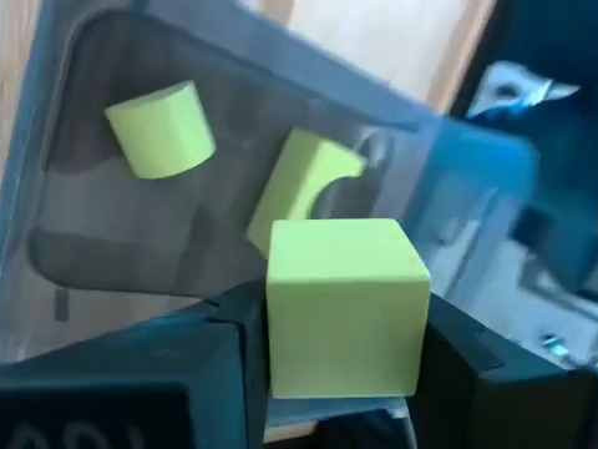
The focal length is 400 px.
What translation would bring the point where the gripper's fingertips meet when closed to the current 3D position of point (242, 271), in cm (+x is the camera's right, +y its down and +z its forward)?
(-4.0, 0.6, 11.3)

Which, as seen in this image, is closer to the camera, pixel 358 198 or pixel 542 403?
pixel 542 403

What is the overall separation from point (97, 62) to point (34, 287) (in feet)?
0.320

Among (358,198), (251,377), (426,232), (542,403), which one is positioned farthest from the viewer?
(426,232)

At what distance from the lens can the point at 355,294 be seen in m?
0.076

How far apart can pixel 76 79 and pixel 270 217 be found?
0.317 ft

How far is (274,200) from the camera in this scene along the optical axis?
0.194 meters

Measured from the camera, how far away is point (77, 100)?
15.3cm

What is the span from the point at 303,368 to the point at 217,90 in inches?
5.37

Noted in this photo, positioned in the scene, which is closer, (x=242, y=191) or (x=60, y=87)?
(x=60, y=87)

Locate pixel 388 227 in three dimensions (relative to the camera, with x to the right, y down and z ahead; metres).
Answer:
(0.021, 0.001, 0.094)

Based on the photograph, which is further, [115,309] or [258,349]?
[115,309]

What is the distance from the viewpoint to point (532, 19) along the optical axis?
264mm

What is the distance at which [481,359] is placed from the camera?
0.064 meters

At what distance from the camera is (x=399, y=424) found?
0.243 meters

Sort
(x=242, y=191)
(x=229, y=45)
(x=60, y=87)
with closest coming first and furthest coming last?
(x=60, y=87)
(x=229, y=45)
(x=242, y=191)

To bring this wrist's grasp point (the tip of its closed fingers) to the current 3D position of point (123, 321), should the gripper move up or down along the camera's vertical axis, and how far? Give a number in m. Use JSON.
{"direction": "down", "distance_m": 0.027}

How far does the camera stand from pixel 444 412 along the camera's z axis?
0.235 ft

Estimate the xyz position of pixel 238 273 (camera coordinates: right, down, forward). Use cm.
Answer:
(-3.3, 2.7, 22.2)

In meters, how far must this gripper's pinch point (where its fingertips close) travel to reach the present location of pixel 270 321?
0.034

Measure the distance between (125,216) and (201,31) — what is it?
0.086 m

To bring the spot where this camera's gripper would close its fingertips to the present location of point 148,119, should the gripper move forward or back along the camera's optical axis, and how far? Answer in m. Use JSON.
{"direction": "forward", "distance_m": 0.040}

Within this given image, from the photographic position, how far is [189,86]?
157 millimetres

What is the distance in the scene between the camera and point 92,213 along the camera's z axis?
0.563ft

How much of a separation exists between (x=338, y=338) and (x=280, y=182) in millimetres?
123

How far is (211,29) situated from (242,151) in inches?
2.16

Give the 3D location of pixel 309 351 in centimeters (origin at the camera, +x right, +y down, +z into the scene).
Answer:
(0.2, 2.6, 8.1)
